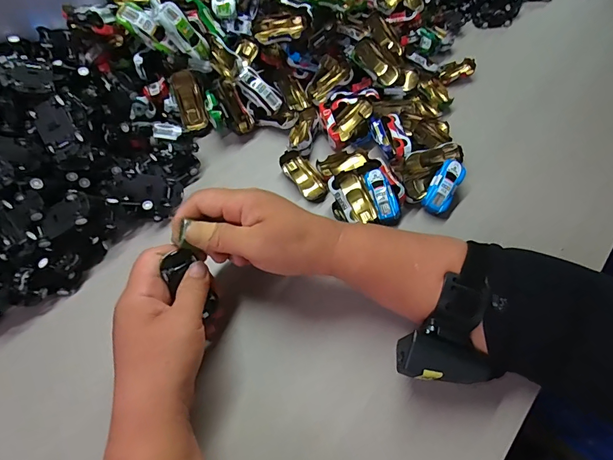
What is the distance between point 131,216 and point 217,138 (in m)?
0.142

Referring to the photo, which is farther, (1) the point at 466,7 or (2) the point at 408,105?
(1) the point at 466,7

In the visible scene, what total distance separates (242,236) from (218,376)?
0.131 meters

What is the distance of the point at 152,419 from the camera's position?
258 millimetres

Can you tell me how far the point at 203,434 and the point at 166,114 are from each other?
1.178 ft

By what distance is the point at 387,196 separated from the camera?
15.74 inches

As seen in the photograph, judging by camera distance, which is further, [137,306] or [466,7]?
[466,7]

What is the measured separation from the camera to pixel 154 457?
25.0 cm

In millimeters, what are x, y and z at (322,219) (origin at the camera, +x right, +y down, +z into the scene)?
(15, -9, 318)

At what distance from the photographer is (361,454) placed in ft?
0.997

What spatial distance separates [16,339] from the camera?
1.197ft

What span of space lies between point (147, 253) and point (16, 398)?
0.167 m

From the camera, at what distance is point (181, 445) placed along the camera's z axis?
0.265 m

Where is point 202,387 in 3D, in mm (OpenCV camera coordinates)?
(-86, 132, 329)

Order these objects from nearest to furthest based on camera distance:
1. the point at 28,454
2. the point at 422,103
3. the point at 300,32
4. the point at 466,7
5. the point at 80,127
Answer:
the point at 28,454
the point at 80,127
the point at 300,32
the point at 422,103
the point at 466,7

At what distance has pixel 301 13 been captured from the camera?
1.442ft

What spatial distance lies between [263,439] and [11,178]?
318 mm

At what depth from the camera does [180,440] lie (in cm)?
26.6

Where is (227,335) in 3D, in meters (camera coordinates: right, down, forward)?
(-0.070, 0.096, 0.355)

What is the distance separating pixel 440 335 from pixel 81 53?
46.6 centimetres

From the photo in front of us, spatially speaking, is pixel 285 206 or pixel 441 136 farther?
pixel 441 136

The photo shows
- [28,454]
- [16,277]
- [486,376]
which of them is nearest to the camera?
[486,376]

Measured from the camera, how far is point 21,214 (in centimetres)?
36.7
